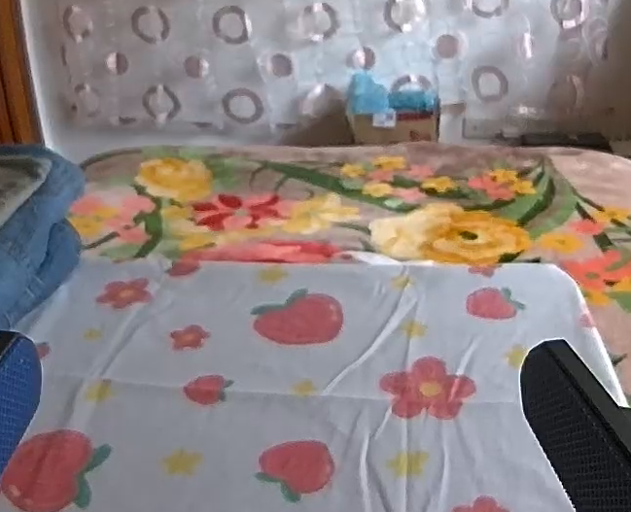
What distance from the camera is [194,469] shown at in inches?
14.83

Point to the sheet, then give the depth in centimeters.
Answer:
(297, 446), 39.4 centimeters

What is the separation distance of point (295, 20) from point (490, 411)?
1.926m

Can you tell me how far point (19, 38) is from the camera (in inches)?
82.92

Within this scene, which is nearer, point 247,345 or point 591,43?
point 247,345

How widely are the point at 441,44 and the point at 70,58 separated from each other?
1.479 metres

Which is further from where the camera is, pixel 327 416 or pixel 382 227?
pixel 382 227

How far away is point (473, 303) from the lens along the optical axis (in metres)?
0.521

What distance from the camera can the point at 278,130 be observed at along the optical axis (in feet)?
7.478

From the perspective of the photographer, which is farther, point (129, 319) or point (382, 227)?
point (382, 227)

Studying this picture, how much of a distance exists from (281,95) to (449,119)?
0.641 m

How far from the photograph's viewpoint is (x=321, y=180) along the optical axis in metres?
1.458

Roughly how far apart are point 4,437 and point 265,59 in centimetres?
218.8

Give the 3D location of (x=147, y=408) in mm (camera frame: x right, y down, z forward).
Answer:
(-123, 117, 427)

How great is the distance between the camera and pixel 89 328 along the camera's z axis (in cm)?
51.5

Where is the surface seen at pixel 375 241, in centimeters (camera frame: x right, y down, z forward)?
(11.9, -2.8, 118.6)

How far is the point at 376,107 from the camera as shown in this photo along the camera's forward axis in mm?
2059

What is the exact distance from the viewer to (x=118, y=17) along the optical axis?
2.098 m
